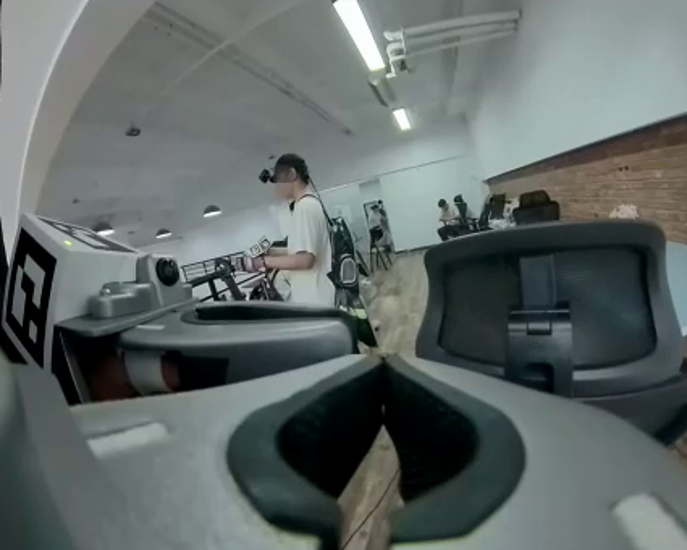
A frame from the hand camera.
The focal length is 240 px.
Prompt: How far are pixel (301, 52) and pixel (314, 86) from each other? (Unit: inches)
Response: Roughly 36.1 inches in a straight line.

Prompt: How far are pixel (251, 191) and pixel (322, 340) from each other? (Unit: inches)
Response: Roughly 254.7 inches in a straight line.

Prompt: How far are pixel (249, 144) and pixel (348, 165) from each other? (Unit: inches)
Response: Roughly 96.2 inches in a straight line.

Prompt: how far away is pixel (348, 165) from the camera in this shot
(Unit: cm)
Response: Roughly 585.8 centimetres from the viewpoint.

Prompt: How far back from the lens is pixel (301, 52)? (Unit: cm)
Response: Roughly 235.3 centimetres.

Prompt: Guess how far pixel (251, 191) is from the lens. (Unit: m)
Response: Maybe 5.797 metres.

